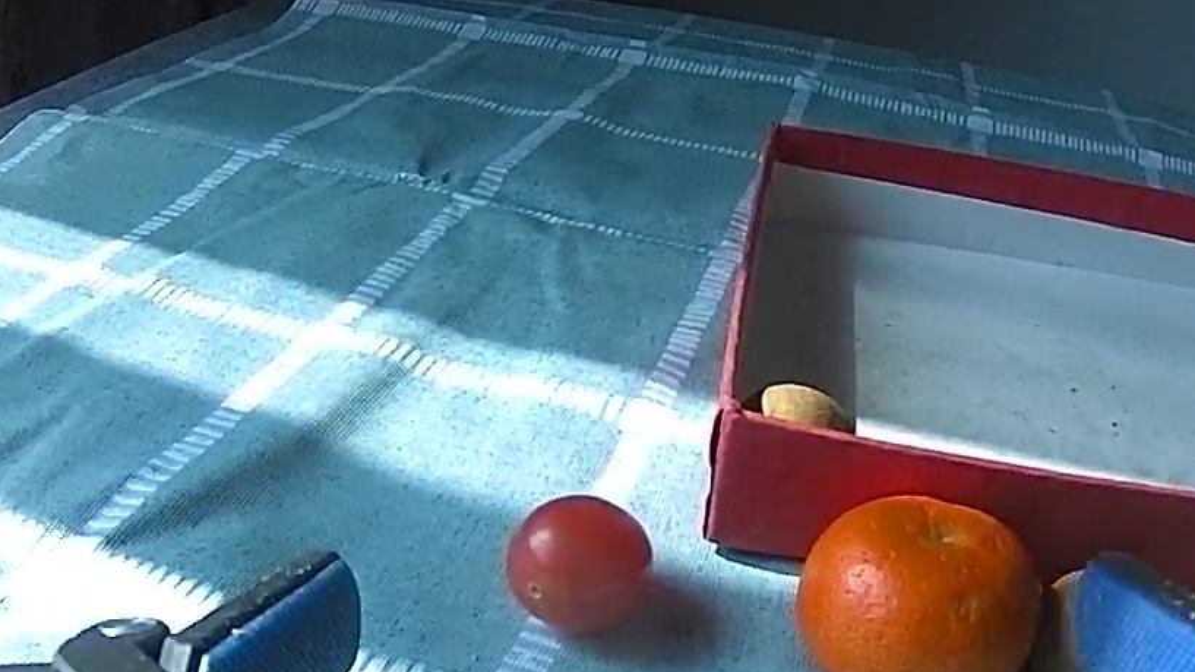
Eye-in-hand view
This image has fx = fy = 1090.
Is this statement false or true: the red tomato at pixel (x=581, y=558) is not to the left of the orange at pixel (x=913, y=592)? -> false
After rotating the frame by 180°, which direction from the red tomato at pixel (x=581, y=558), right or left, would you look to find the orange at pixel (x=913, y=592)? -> left
